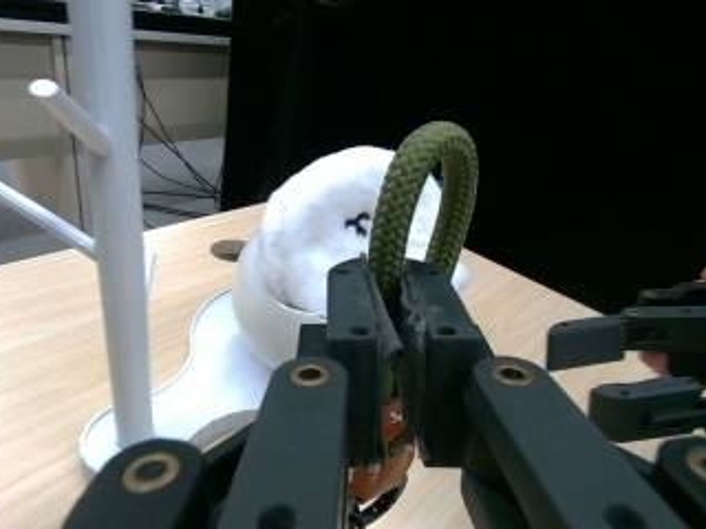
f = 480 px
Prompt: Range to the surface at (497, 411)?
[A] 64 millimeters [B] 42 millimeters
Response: A

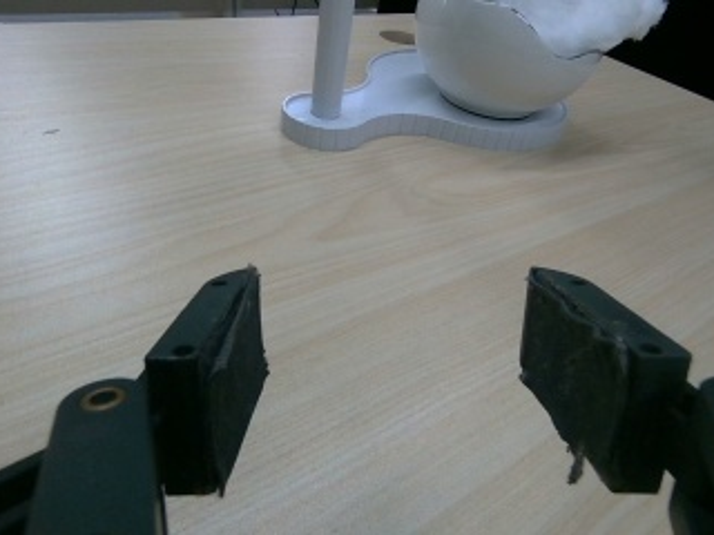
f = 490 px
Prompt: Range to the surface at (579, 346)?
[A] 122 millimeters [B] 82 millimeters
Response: B

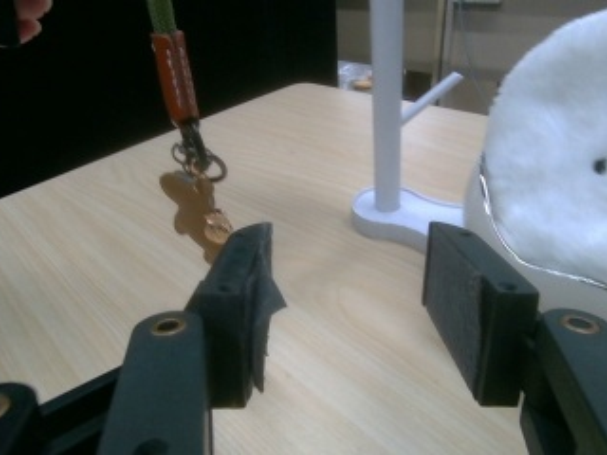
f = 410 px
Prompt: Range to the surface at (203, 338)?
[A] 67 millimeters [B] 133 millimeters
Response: A

